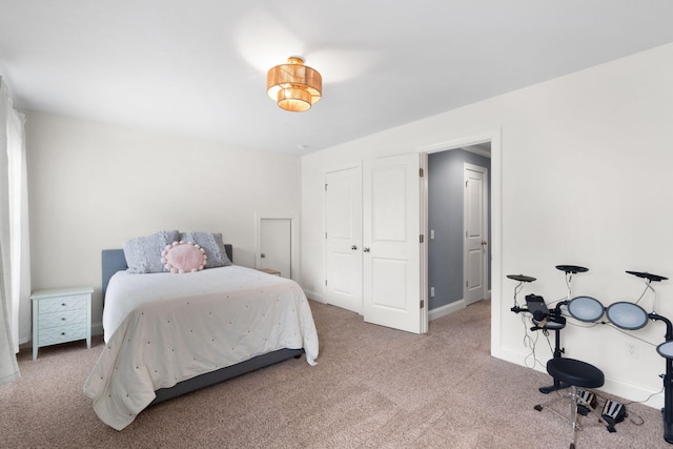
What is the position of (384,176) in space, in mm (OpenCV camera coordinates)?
(584, -590, 3705)

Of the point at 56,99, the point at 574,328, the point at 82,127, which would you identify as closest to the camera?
the point at 574,328

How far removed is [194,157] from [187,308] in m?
2.59

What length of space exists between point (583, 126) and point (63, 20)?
3.52 meters

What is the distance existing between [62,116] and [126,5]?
2.45m

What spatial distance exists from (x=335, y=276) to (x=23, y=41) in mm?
3831

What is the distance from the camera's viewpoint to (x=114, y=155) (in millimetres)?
3533

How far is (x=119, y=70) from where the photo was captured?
7.57ft

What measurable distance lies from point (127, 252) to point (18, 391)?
1.46 metres

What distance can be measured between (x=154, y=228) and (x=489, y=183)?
4974 millimetres

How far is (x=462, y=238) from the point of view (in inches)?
176

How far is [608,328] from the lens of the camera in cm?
222

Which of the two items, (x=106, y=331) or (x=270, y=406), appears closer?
(x=270, y=406)

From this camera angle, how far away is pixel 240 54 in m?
2.08

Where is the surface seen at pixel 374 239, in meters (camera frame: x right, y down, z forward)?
(0.48, 0.18, 3.81)

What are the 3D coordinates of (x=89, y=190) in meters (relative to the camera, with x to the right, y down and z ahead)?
(-2.76, -0.38, 3.40)

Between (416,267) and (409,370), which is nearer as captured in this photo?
(409,370)

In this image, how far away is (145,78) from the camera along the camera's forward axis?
2.42 meters

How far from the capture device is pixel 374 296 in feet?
12.4

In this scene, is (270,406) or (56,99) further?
(56,99)

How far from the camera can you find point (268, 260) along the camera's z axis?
4.87 meters

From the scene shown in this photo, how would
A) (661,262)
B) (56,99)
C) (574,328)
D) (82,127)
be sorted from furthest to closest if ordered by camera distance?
(82,127), (56,99), (574,328), (661,262)

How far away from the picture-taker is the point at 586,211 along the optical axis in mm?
2309
